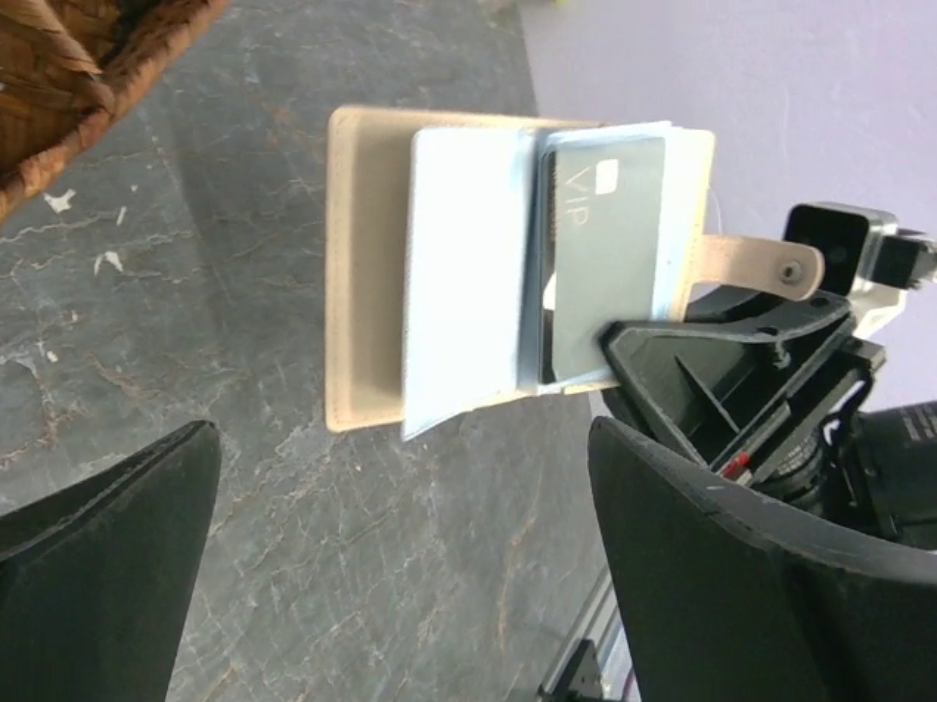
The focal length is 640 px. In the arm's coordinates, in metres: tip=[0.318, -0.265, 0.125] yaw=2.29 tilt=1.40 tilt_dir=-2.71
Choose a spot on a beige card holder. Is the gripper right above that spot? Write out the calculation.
Beige card holder: at (757, 264)
Going straight down, the gripper lands at: (103, 481)
Offset right in the image ~ 0.147 m
Offset up in the image ~ 0.088 m
Image right, in the arm's axes = (cos(yaw), sin(yaw)) = (cos(2.29), sin(2.29)) = (-0.659, 0.752)
Image up, in the arm's axes = (-sin(yaw), cos(yaw)) = (-0.752, -0.659)
Move = offset right * image right + offset up * image up = 0.147 * (-0.659, 0.752) + 0.088 * (-0.752, -0.659) = (-0.163, 0.053) m
Target = tip + move = (0.318, -0.265) + (-0.163, 0.053) = (0.155, -0.212) m
Length of the move = sqrt((-0.163)**2 + 0.053**2) = 0.171 m
Lined up (within 0.02 m)? 0.171 >= 0.02, so no
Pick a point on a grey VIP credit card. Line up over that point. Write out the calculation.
Grey VIP credit card: at (605, 192)
Going straight down, the gripper lands at: (103, 481)
Offset right in the image ~ 0.070 m
Offset up in the image ~ 0.094 m
Image right, in the arm's axes = (cos(yaw), sin(yaw)) = (cos(2.29), sin(2.29)) = (-0.659, 0.752)
Image up, in the arm's axes = (-sin(yaw), cos(yaw)) = (-0.752, -0.659)
Move = offset right * image right + offset up * image up = 0.070 * (-0.659, 0.752) + 0.094 * (-0.752, -0.659) = (-0.117, -0.009) m
Target = tip + move = (0.318, -0.265) + (-0.117, -0.009) = (0.201, -0.274) m
Length of the move = sqrt((-0.117)**2 + (-0.009)**2) = 0.117 m
Lined up already (within 0.02 m)? 0.117 >= 0.02, so no
